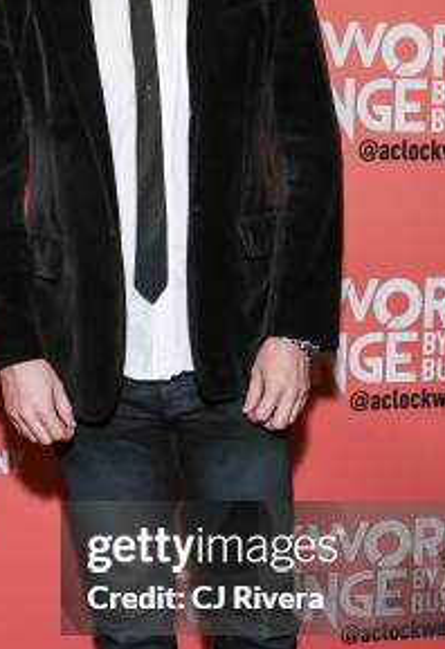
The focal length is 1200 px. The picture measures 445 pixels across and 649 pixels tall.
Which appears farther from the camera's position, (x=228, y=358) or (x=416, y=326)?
(x=416, y=326)

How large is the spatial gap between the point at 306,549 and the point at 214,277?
1.15 meters

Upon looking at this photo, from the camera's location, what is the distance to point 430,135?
293 cm

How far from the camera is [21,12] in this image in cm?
213

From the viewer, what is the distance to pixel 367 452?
9.83 feet

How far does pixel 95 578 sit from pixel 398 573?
3.71ft

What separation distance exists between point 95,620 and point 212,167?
2.83ft

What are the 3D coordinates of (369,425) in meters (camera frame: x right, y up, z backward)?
(0.36, -0.25, -2.99)

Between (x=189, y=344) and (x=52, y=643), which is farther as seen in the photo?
(x=52, y=643)

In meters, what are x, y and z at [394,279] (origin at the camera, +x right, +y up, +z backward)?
(0.42, 0.11, -2.96)

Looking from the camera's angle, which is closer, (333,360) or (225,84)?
(225,84)

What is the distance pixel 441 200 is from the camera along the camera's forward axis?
296cm

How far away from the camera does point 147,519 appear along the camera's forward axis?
7.09ft

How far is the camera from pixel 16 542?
2855 mm

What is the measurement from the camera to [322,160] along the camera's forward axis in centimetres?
215

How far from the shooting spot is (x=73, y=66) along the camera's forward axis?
2068 mm

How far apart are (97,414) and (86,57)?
62 cm

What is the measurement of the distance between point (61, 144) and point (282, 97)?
40cm

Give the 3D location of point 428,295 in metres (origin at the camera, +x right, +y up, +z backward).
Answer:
(0.50, 0.07, -2.98)

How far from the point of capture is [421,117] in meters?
2.92

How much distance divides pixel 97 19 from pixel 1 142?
28 centimetres
